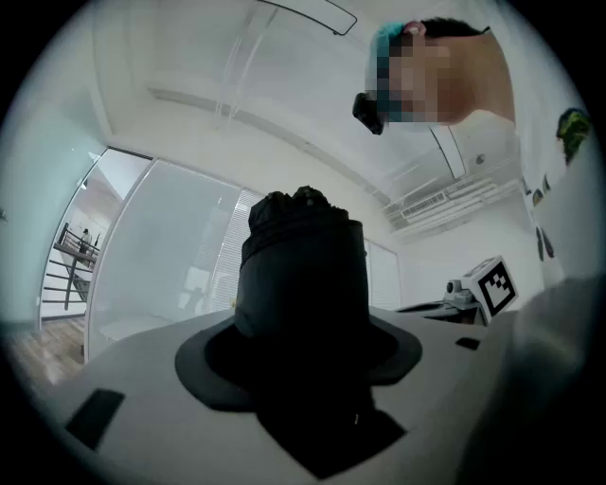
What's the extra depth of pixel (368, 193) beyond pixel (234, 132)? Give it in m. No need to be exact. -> 1.4 metres
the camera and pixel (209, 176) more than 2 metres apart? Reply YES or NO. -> NO
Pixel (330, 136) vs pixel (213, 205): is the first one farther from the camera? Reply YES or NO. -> YES
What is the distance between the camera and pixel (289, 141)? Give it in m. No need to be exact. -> 2.1 metres
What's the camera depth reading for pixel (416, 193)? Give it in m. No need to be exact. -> 2.5 metres
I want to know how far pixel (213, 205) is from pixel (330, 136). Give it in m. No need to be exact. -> 1.8 metres
